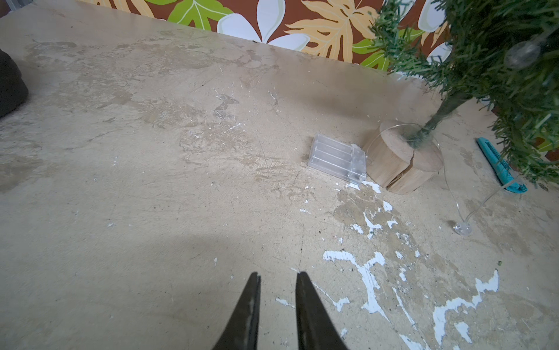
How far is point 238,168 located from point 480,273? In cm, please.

roughly 31.1 cm

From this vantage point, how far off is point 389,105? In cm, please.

Approximately 44.1 cm.

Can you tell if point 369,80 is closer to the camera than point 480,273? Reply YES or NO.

NO

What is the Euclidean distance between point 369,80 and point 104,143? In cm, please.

54.7 cm or so.

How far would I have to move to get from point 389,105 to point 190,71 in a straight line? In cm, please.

Roughly 41.4 cm.

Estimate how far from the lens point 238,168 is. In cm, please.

Around 24.0 cm.

